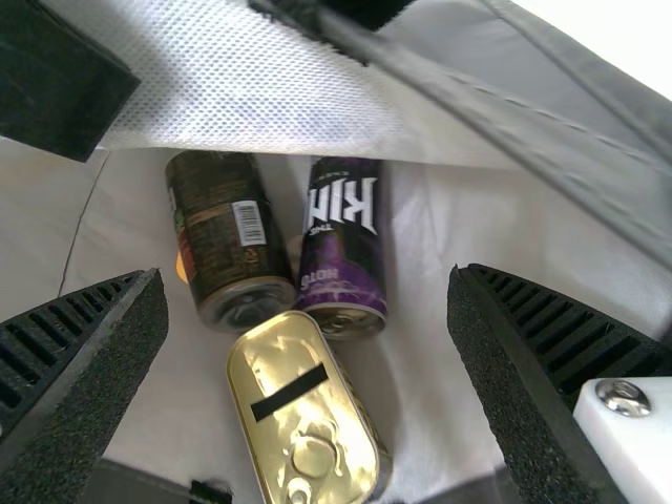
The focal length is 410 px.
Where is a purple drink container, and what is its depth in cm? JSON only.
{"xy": [341, 242], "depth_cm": 24.0}
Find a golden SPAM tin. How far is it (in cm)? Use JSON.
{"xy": [278, 368], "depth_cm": 22.0}
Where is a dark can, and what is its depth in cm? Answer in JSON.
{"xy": [223, 236], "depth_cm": 24.2}
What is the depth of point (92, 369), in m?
0.076
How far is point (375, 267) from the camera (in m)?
0.240
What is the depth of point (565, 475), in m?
0.058
